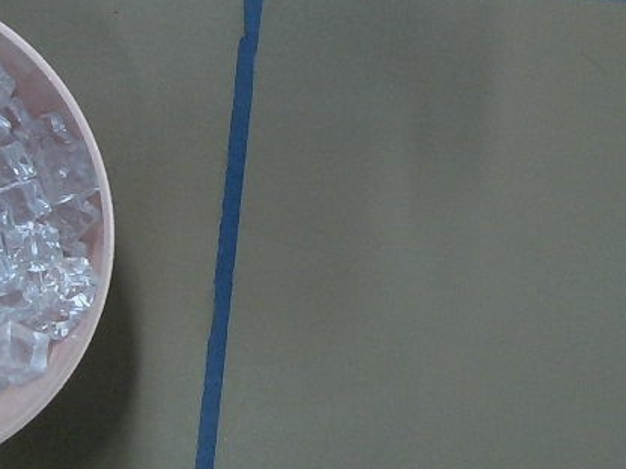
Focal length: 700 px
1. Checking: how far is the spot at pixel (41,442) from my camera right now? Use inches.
I'd estimate 14.6 in.
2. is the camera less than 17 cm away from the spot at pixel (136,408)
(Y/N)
N
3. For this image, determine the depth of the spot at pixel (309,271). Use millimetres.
The spot at pixel (309,271) sits about 376 mm away.
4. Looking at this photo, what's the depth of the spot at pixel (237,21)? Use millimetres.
That's 367 mm.
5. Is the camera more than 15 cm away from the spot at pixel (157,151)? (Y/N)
Y
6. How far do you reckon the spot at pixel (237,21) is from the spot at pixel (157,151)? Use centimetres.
Around 8.1 cm.
